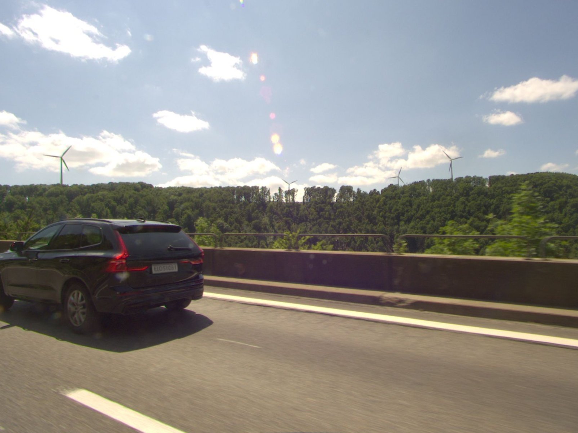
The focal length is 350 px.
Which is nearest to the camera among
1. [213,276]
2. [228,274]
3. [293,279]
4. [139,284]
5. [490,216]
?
[139,284]

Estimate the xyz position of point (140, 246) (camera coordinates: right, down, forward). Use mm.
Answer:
(-1961, 390, 4744)

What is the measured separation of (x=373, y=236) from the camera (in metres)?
7.55

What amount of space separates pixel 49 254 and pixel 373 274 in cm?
583

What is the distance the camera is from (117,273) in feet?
15.1

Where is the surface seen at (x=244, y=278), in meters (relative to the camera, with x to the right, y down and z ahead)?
(-1.15, 1.53, 9.20)

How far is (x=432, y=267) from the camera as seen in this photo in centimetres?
669

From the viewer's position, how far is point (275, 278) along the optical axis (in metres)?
8.64

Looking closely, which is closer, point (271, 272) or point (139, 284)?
point (139, 284)

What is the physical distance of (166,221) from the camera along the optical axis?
6.37 metres

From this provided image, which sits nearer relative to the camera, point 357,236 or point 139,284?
point 139,284

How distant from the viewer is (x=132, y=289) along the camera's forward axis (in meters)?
4.66

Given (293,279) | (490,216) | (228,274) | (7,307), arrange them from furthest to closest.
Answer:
(490,216) > (228,274) > (293,279) > (7,307)

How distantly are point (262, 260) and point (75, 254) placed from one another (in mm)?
4414

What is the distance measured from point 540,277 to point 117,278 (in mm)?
6495

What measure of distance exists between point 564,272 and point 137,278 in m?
6.46

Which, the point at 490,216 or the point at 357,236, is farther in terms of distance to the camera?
the point at 490,216

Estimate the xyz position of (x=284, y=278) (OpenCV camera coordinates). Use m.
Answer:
(-0.09, 1.44, 8.52)

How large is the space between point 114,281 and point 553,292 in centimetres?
669

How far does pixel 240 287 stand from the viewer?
844cm

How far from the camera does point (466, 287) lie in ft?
20.9

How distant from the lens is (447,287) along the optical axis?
6.54m

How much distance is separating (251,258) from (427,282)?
4369 millimetres
